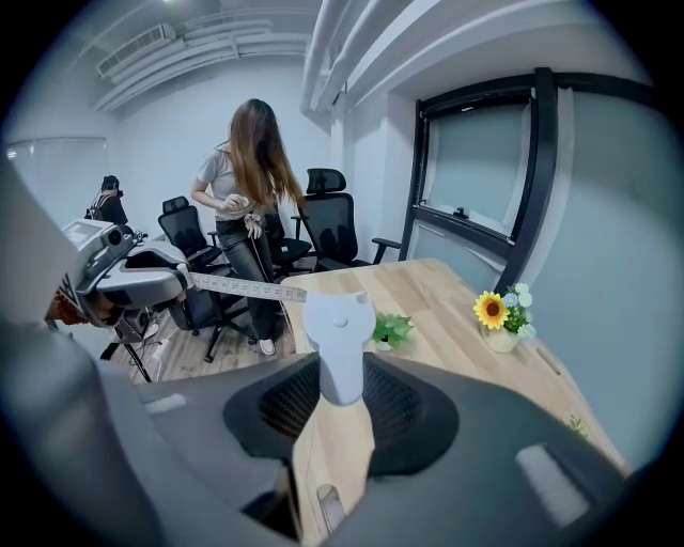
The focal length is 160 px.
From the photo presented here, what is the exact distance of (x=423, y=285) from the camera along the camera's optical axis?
0.601 m

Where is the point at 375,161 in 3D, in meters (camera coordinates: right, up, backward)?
(0.291, 0.919, -1.172)

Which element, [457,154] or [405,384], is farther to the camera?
[457,154]

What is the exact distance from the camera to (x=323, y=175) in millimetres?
1058

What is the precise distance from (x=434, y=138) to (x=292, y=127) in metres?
1.622

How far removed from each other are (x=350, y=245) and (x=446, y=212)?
79.1 cm

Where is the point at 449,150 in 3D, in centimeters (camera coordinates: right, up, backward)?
(76.1, 85.7, -83.9)

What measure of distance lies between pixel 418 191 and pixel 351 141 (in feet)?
3.265

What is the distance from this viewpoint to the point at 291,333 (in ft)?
4.210

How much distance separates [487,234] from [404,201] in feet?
2.405

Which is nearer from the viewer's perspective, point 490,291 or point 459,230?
point 490,291

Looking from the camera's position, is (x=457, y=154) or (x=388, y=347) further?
(x=457, y=154)

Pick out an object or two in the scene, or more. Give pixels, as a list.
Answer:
- tape [241,285]

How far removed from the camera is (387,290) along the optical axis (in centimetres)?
58.4

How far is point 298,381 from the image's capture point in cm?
8.0

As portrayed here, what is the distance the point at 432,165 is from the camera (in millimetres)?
1019

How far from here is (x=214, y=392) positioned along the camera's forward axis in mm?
45

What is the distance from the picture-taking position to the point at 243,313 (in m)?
1.441
